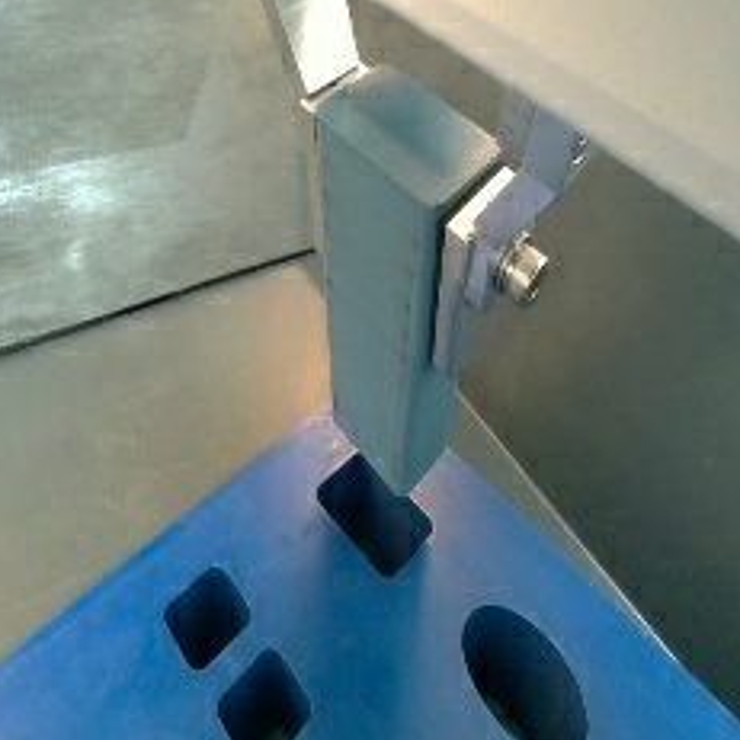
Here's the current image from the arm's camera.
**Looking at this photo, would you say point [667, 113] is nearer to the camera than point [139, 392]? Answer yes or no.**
Yes.

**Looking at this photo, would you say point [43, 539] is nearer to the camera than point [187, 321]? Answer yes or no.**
Yes.

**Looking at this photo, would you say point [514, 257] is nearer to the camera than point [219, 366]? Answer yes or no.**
Yes.

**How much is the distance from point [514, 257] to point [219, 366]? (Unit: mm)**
252

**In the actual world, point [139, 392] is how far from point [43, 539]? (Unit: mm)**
83

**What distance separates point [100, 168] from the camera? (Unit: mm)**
342

